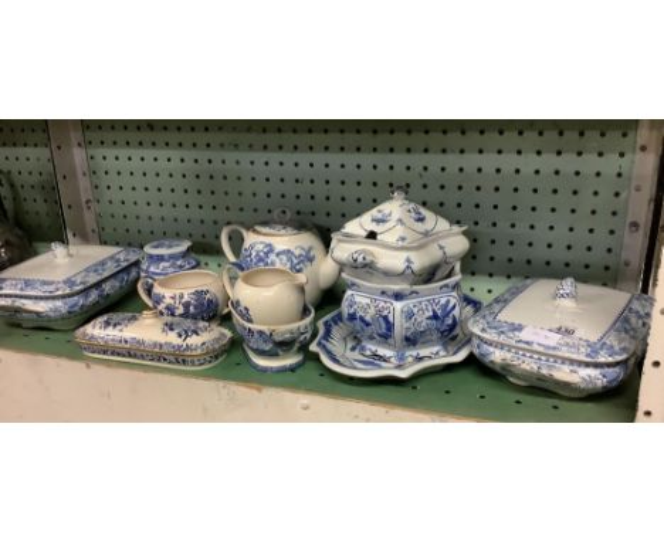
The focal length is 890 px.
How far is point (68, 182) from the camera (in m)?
1.48
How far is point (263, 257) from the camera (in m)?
1.25
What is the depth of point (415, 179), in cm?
127.8
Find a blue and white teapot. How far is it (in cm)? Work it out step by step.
Location: (284, 251)
Edges: (223, 227), (338, 274)
Span in the image = √((338 − 223)² + (274 − 227)²) = 124 px
Physical span ≈ 17.5 cm
Depth = focal length × physical span ÷ span in the image = 890 × 17.5 ÷ 124 = 125.6 cm
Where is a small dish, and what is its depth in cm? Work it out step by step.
Location: (379, 362)
Edges: (311, 351), (470, 348)
Span in the image = √((470 − 311)² + (351 − 348)²) = 159 px
Physical span ≈ 20.5 cm
Depth = focal length × physical span ÷ span in the image = 890 × 20.5 ÷ 159 = 114.7 cm
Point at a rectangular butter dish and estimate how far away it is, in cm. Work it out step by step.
Location: (155, 339)
Edges: (74, 334), (227, 345)
Span in the image = √((227 − 74)² + (345 − 334)²) = 153 px
Physical span ≈ 20.4 cm
Depth = focal length × physical span ÷ span in the image = 890 × 20.4 ÷ 153 = 118.7 cm
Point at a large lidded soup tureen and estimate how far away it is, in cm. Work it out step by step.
Location: (399, 244)
Edges: (331, 247), (468, 243)
Span in the image = √((468 − 331)² + (247 − 243)²) = 137 px
Physical span ≈ 17.2 cm
Depth = focal length × physical span ÷ span in the image = 890 × 17.2 ÷ 137 = 111.7 cm
